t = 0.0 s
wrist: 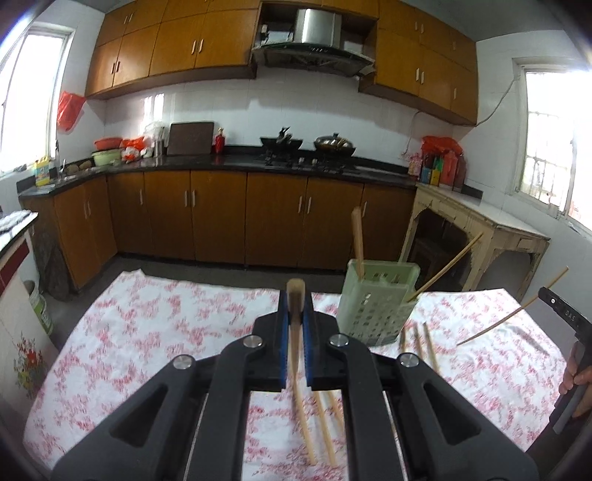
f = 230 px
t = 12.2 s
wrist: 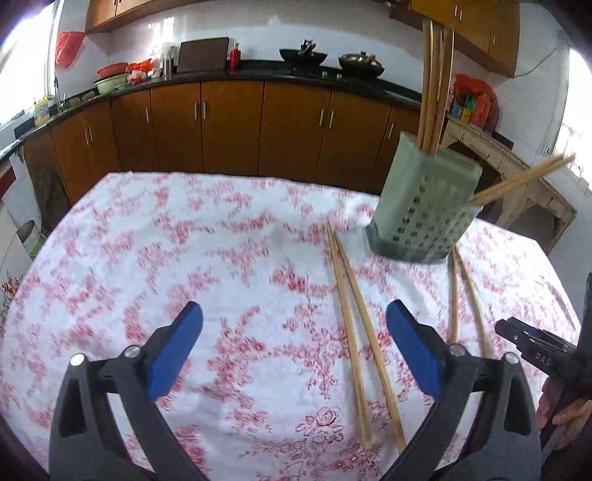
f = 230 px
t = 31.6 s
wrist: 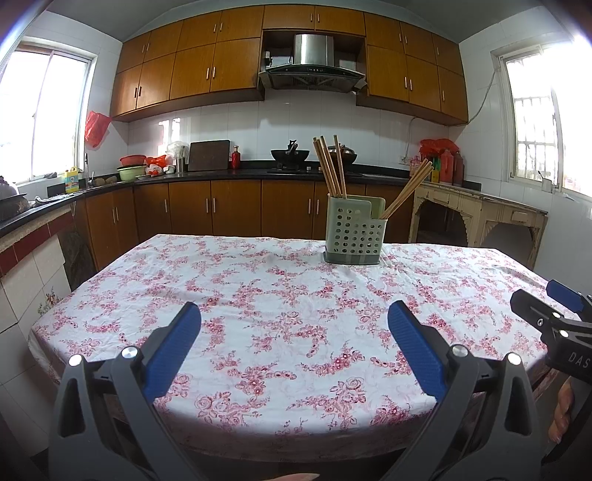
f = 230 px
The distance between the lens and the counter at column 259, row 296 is 0.36 metres.
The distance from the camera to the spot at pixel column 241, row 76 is 1.45 metres.
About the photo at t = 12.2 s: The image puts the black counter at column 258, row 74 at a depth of 1.01 metres.
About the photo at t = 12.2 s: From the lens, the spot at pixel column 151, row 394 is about 0.05 metres away.
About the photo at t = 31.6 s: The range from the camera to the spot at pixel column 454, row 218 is 1.59 metres.
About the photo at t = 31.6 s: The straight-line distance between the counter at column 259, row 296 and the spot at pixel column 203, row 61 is 2.06 metres.
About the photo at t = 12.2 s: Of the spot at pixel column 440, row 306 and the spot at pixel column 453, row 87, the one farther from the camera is the spot at pixel column 453, row 87.
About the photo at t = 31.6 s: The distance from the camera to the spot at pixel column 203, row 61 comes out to 1.38 metres.
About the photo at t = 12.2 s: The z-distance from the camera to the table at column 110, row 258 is 0.21 metres.
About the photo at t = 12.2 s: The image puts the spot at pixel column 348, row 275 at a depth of 0.24 metres.
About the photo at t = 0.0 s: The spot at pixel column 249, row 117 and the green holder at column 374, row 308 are 1.83 metres apart.
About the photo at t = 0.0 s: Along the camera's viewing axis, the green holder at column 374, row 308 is 0.32 metres out.
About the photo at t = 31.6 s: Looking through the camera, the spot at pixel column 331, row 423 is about 0.16 metres away.
